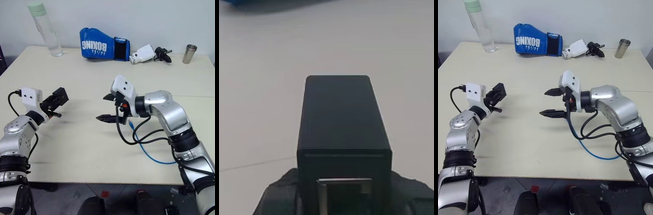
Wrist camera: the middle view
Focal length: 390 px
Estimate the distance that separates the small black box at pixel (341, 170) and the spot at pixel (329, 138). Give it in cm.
Around 0.8 centimeters, point to point.
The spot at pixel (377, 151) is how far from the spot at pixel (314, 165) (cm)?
It's about 1.3 centimeters.
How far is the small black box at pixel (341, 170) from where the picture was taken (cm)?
Maybe 7.8 centimeters.
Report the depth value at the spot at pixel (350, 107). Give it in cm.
Approximately 9.6 centimeters.
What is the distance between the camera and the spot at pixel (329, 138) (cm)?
It's 8.2 centimeters away.
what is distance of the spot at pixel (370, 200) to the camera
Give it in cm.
That's 8.0 centimeters.
